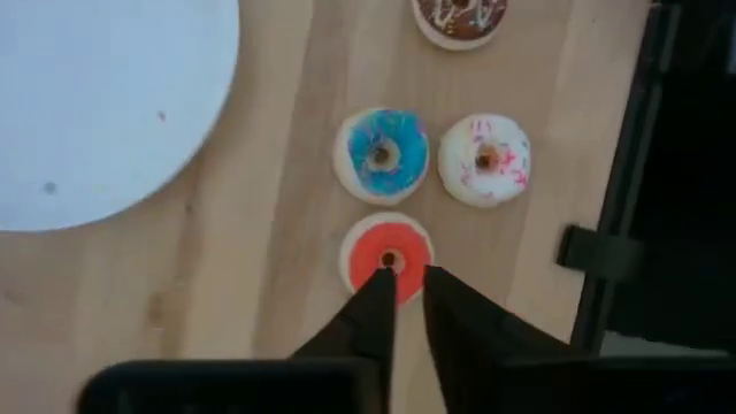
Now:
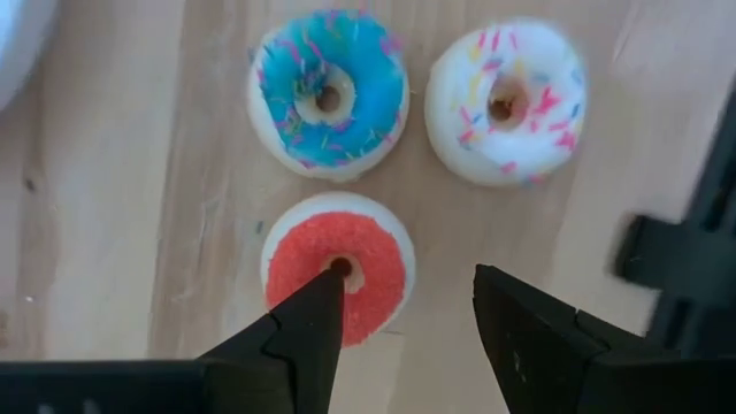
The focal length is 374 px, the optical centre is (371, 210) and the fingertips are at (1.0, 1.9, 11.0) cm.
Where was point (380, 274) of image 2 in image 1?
[414, 260]
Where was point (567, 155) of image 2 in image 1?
[522, 188]
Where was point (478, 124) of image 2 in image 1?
[471, 170]
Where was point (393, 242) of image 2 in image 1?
[422, 240]
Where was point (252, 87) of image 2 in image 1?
[341, 150]
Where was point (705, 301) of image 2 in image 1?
[614, 279]
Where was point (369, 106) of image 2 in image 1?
[409, 160]
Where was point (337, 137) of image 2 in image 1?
[390, 178]
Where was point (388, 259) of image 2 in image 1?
[419, 251]
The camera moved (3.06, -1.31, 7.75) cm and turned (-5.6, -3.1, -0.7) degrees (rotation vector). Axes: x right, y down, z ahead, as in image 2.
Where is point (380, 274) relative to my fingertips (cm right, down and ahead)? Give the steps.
Same point in image 1: (414, 260)
Lens distortion: small
Corrected for the turn = (414, 260) rotated by (5.6, 3.1, 0.7) degrees = (434, 224)
Disparity in x = 434 - 380 = 54 px
Pixels from centre = 434 - 371 = 63 px
Depth = (focal length * move right - pixels from centre * move ahead) / disparity = (374 * 3.06 - 63 * 7.75) / 54 = (1144.44 - 488.25) / 54 = 656.19 / 54 = 12.2 cm
Right of the camera = (x - centre x) * depth / focal length = (380 - 371) * 12.2 / 374 = 0.3 cm
Down from the camera = (y - centre y) * depth / focal length = (274 - 210) * 12.2 / 374 = 2.1 cm
From the fingertips = (right, down, depth) - fingertips = (0.3, 2.1, 12.2) - (1.0, 1.9, 11.0) = (-0.7, 0.2, 1.2) cm
Between the fingers? maybe
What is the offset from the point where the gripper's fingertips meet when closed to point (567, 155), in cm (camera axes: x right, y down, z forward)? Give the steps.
Same point in image 1: (522, 188)
Lens distortion: small
Corrected for the turn = (522, 188) rotated by (5.6, 3.1, 0.7) degrees = (548, 152)
Disparity in x = 548 - 567 = -19 px
Pixels from centre = 548 - 371 = 177 px
Depth = (focal length * move right - pixels from centre * move ahead) / disparity = (374 * 3.06 - 177 * 7.75) / (-19) = (1144.44 - 1371.75) / (-19) = -227.31 / (-19) = 12.0 cm
Right of the camera = (x - centre x) * depth / focal length = (567 - 371) * 12.0 / 374 = 6.3 cm
Down from the camera = (y - centre y) * depth / focal length = (155 - 210) * 12.0 / 374 = -1.8 cm
From the fingertips = (right, down, depth) - fingertips = (6.3, -1.8, 12.0) - (1.0, 1.9, 11.0) = (5.3, -3.7, 1.0) cm
Between the fingers? no
